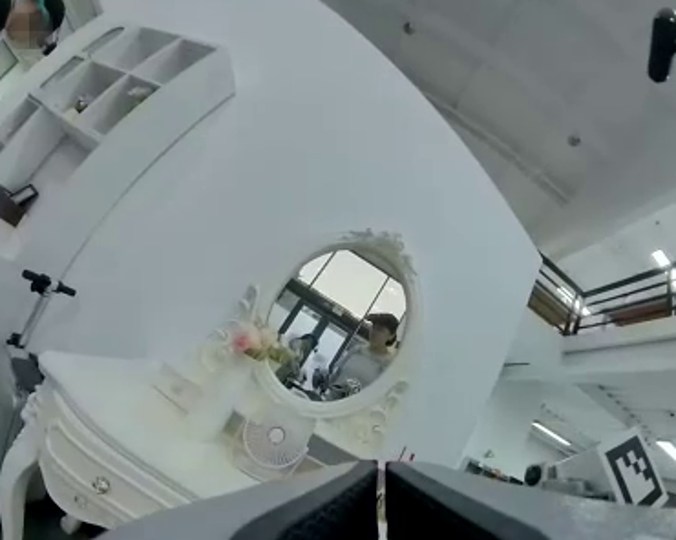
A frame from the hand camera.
more distant of the spot at pixel [437, 504] / the spot at pixel [570, 283]	the spot at pixel [570, 283]
more distant of the spot at pixel [508, 442] / the spot at pixel [234, 316]	the spot at pixel [508, 442]
more distant of the spot at pixel [596, 385] / the spot at pixel [229, 123]	the spot at pixel [596, 385]
estimated depth of the spot at pixel [523, 367]	2.93m
distance from the spot at pixel [508, 442] to the spot at pixel [234, 316]	4.32m
measured distance the spot at pixel [229, 123] to the spot at pixel [596, 385]	4.50m
